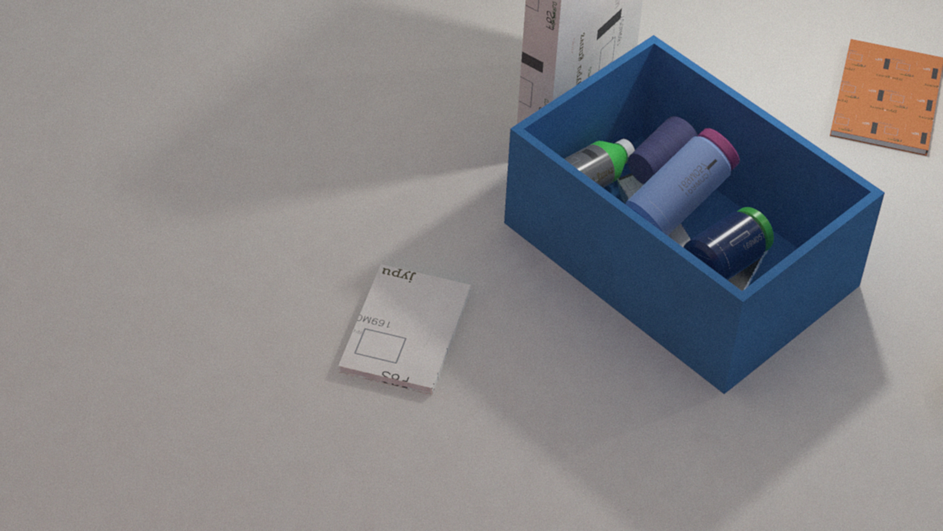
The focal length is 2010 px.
Distance, the book seen at x=405, y=329 to the cup seen at x=659, y=148 in m? Tell me briefly.
approx 0.40 metres
How far is point x=873, y=195 from me, looking through this camera in m? Tell me briefly.
Looks like 2.41 metres.
Need depth of the book seen at x=405, y=329 from the camera. I need it in m. Answer in a sentence.
Its depth is about 2.45 metres.
What depth does the camera see the cup seen at x=659, y=148 at in m? Answer in a sentence.
It's 2.54 metres away.
Distance of the jar seen at x=733, y=242 from the lens in m? Tell me briefly.
Around 2.39 metres.
How far is point x=800, y=506 from where the picture was taken in m? Tell me briefly.
About 2.31 metres from the camera.
Let me know the depth of point x=603, y=82. I need it in m. Tell me briefly.
Close to 2.55 metres.
